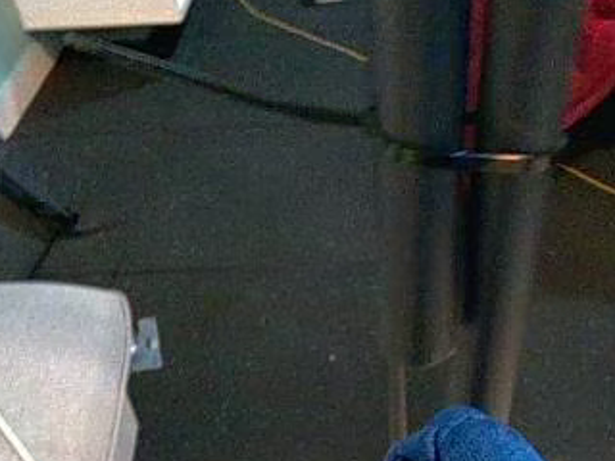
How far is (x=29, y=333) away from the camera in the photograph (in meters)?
0.77

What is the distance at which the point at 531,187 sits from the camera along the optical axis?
0.407ft

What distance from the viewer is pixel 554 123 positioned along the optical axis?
0.12 metres

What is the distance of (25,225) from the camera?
4.533 ft

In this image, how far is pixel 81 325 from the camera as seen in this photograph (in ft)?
2.55
